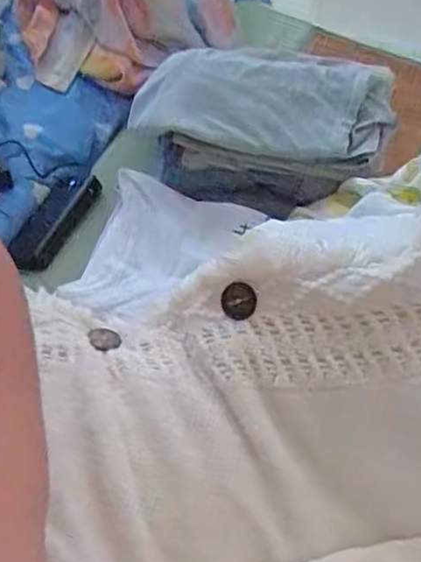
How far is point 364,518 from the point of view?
44.9cm

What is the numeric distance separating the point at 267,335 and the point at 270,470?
0.326 feet

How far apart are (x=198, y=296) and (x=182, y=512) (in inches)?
6.92

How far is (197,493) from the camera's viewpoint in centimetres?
42.0

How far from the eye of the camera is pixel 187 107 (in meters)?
0.755

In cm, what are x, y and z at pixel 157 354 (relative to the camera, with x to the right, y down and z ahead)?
(-4.3, 5.9, 48.9)

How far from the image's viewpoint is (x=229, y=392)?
45.3 centimetres

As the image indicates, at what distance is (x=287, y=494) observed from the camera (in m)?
0.439

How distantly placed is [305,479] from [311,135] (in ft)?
1.409

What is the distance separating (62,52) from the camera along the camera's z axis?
97.5 centimetres

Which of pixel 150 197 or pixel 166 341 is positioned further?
pixel 150 197

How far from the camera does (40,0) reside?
101.4 cm

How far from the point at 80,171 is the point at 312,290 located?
0.510m

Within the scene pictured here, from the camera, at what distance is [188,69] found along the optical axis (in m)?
0.780

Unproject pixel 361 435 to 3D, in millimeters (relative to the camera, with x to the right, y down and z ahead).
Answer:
(110, 113, 447)

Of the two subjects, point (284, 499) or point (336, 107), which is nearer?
point (284, 499)

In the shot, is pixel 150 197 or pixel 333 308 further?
pixel 150 197

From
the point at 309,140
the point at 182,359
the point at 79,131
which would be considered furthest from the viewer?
the point at 79,131

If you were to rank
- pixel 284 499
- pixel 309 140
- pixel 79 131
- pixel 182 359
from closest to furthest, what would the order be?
pixel 284 499 → pixel 182 359 → pixel 309 140 → pixel 79 131

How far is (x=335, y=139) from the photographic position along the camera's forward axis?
725mm

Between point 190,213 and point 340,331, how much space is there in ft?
1.184

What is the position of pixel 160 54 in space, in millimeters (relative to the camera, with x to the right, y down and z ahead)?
(-76, -338, 926)

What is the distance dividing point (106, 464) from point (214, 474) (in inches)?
3.07
